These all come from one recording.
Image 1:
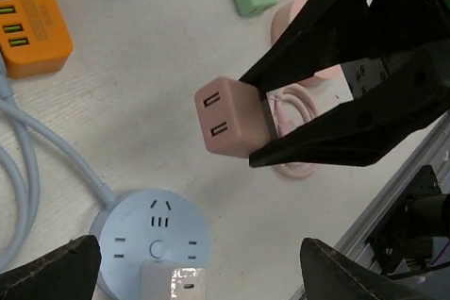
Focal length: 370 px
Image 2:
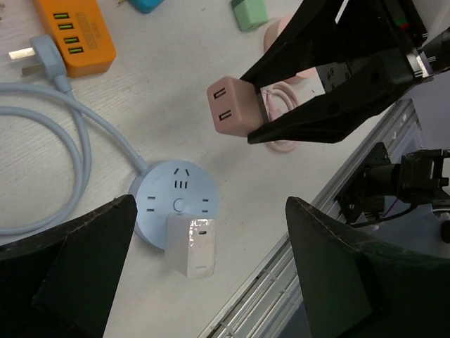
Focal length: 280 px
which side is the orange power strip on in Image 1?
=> left
